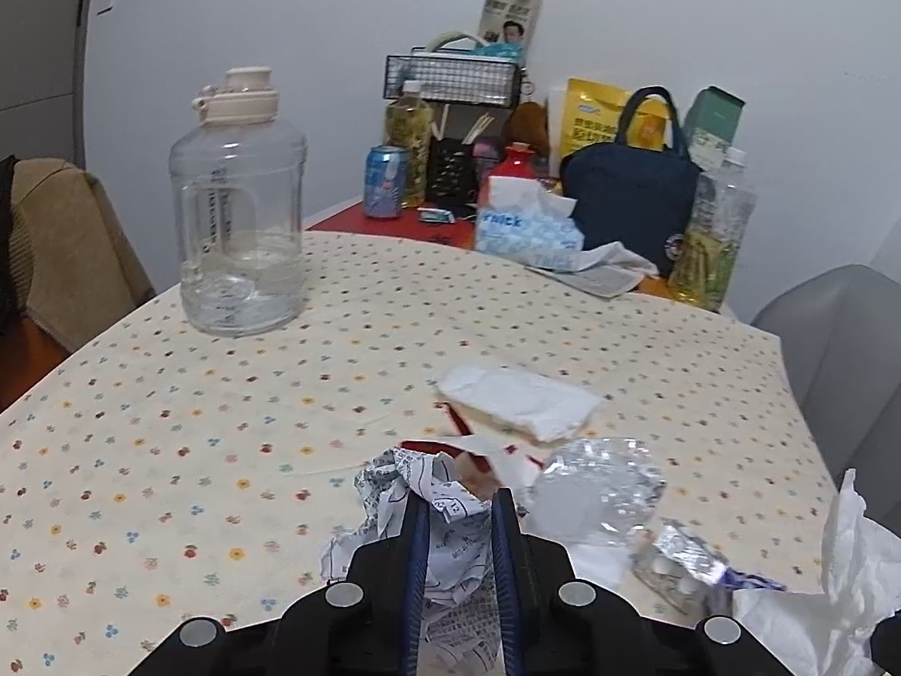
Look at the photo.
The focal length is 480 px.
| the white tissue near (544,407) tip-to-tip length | 10 centimeters |
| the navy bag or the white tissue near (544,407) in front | the white tissue |
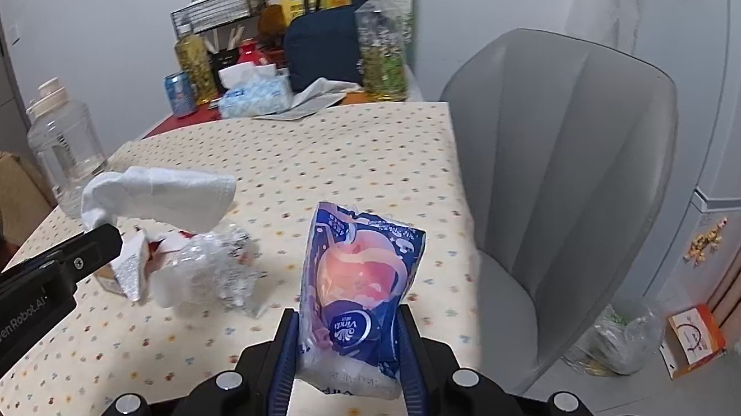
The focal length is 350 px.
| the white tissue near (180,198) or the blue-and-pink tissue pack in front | the blue-and-pink tissue pack |
